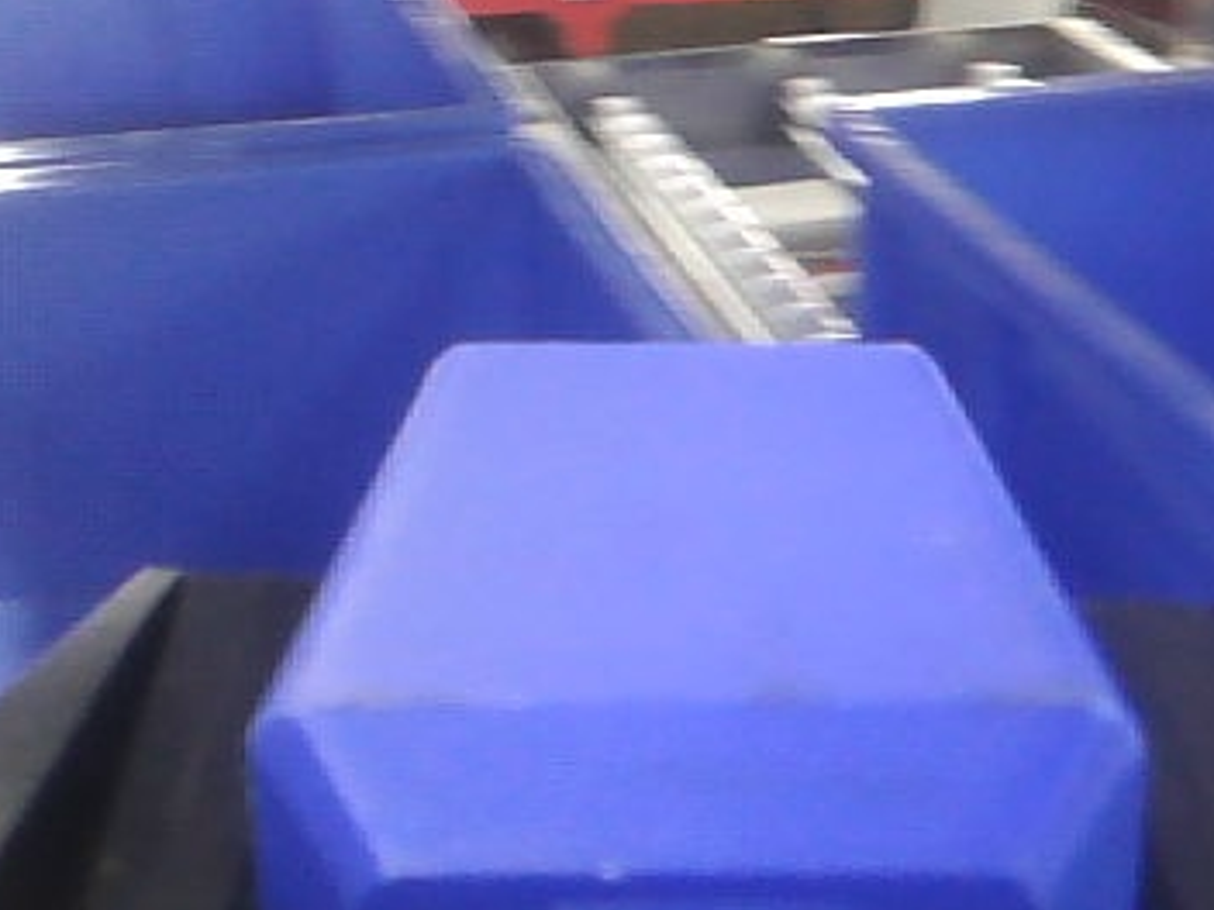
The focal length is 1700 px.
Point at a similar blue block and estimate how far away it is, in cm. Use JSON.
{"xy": [698, 746], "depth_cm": 7.9}
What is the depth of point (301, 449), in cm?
66.4
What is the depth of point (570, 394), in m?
0.121
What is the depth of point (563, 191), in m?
0.610
